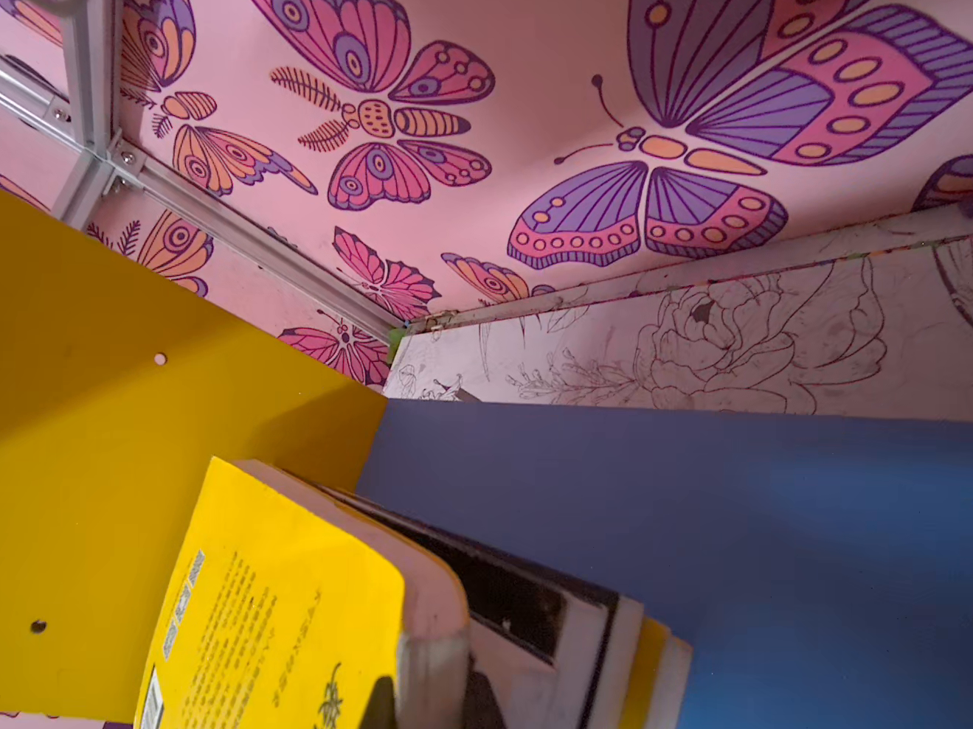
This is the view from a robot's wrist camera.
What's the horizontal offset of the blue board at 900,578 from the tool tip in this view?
3.9 inches to the right.
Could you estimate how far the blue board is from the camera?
Approx. 4.1 inches.
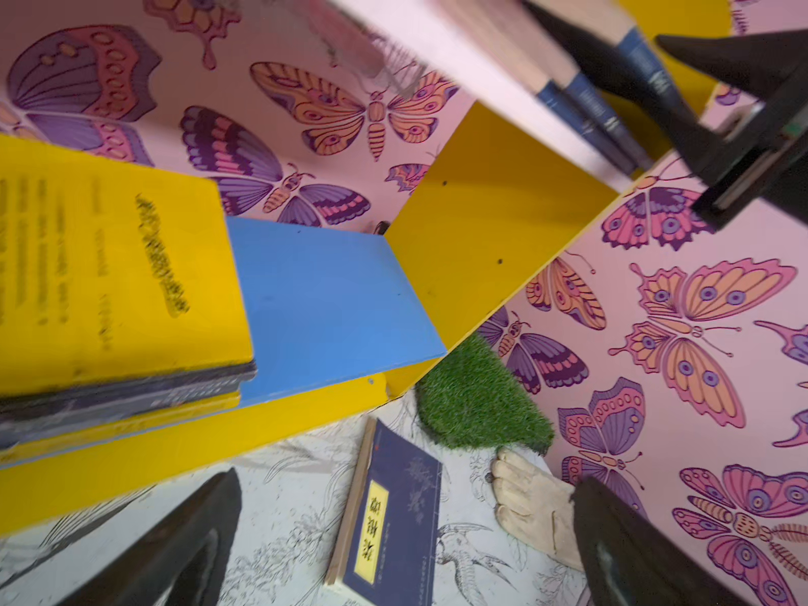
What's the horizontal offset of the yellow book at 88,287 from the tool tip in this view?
6.7 inches to the left.
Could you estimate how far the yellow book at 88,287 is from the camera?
Approx. 7.2 inches.
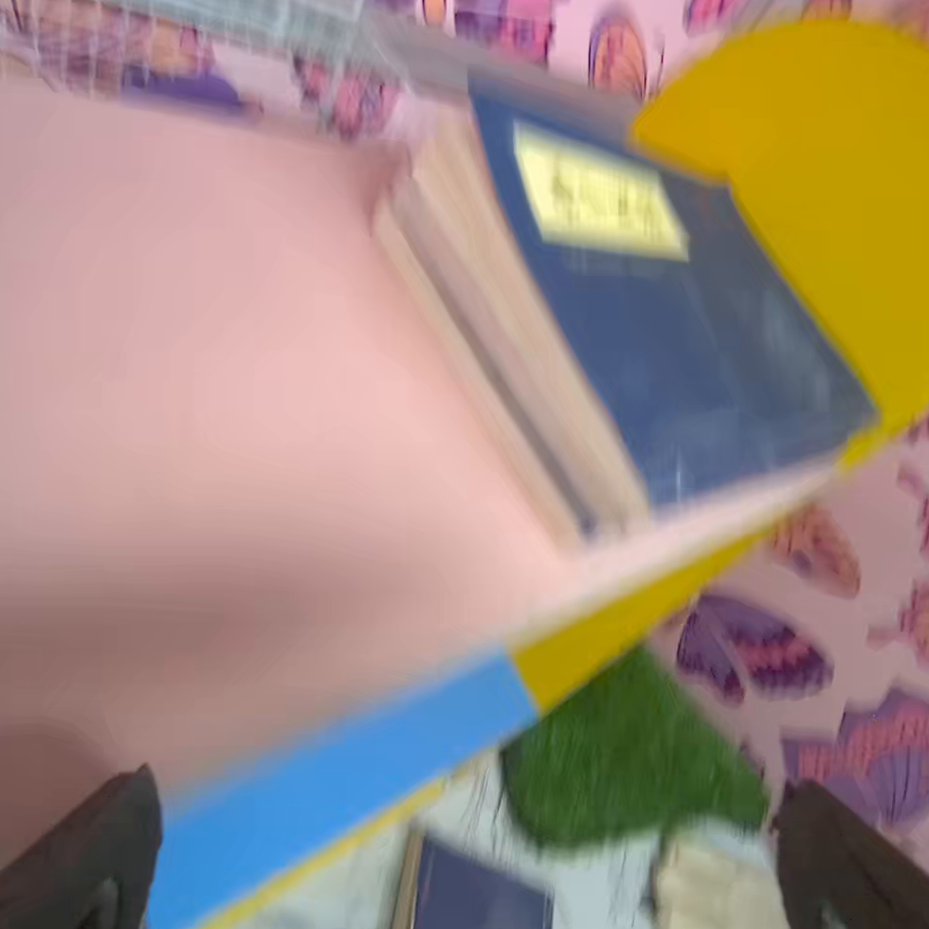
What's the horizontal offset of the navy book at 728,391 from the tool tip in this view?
3.3 inches to the right.
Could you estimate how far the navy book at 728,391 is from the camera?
Approx. 8.1 inches.
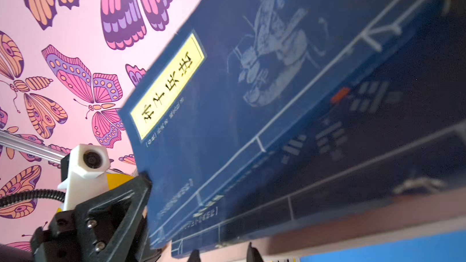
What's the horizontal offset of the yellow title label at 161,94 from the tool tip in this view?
2.1 inches to the left.
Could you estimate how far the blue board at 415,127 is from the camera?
Approx. 2.1 inches.
